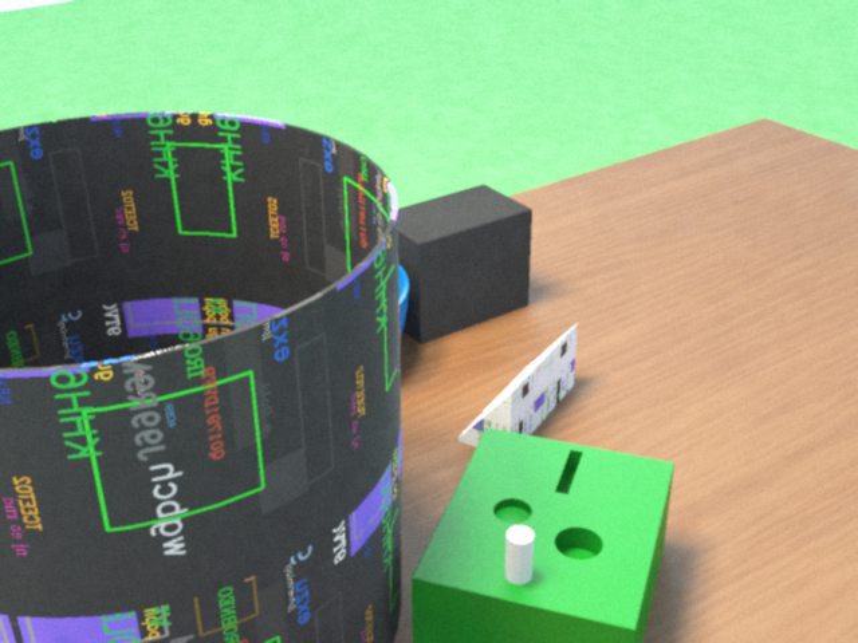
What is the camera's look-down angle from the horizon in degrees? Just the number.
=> 30
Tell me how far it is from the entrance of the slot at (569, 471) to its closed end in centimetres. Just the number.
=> 1.3
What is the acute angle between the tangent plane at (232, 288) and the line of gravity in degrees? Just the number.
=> 1
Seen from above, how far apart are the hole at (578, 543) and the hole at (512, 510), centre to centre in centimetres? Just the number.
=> 3.7
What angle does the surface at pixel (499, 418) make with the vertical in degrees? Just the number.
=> 0
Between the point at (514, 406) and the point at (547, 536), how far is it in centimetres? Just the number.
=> 14.0
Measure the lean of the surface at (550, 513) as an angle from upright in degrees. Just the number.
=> 90
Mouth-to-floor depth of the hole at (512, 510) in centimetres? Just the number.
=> 0.5
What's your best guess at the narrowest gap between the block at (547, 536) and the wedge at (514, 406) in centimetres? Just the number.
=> 5.1
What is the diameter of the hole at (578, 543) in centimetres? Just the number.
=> 2.2
